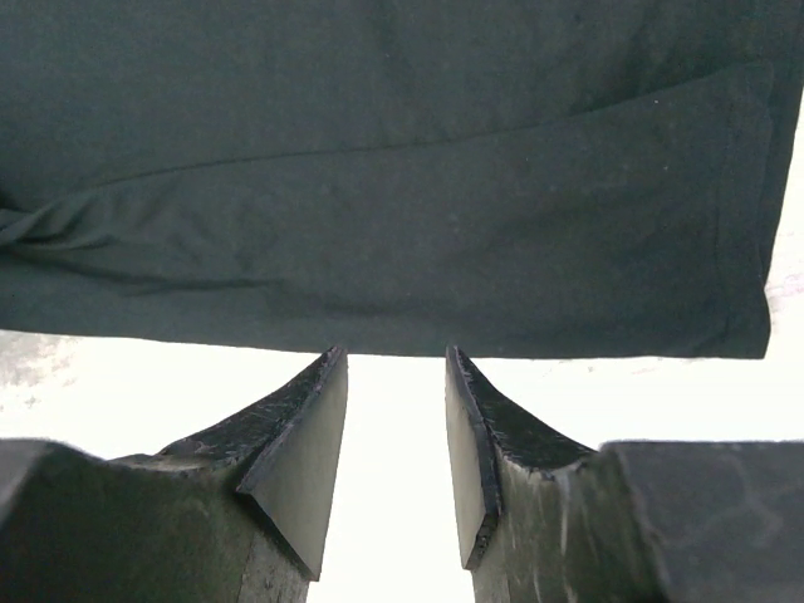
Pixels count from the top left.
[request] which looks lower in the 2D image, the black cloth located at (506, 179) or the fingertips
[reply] The fingertips
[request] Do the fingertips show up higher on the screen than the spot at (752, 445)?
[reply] Yes
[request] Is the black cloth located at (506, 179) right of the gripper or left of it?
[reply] Right
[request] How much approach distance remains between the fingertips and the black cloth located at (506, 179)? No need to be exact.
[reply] 0.13 m
